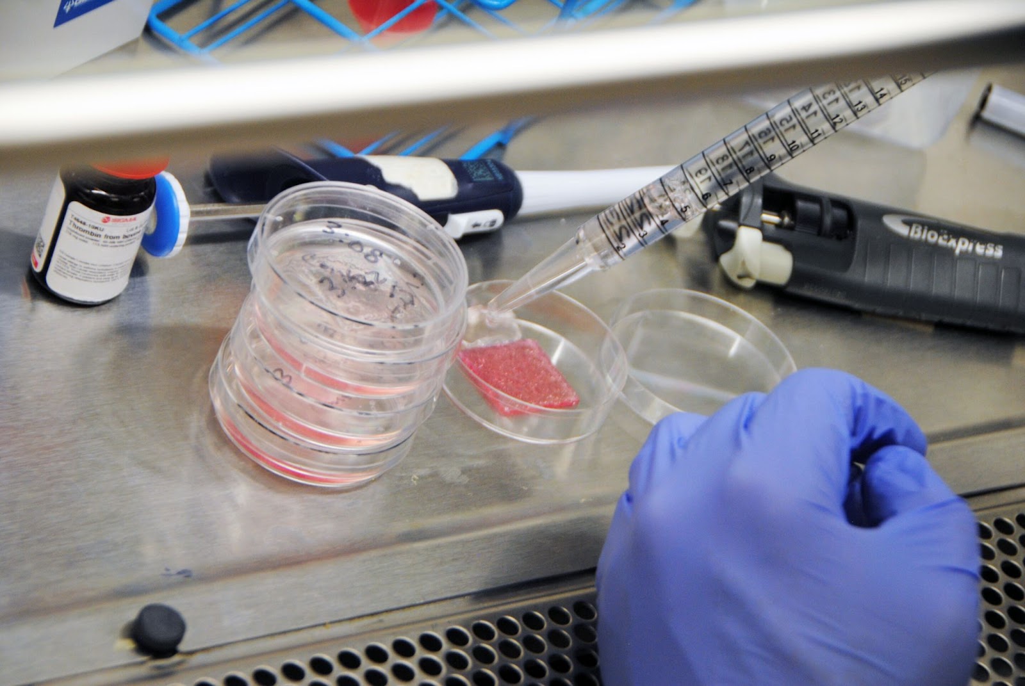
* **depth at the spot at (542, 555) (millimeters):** 472
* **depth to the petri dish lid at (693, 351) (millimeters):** 560
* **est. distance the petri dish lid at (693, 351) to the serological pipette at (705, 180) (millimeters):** 76
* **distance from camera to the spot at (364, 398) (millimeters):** 464
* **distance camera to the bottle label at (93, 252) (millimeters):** 476
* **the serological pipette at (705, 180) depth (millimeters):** 511
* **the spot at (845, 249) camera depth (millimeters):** 572
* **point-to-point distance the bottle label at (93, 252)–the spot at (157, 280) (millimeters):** 40
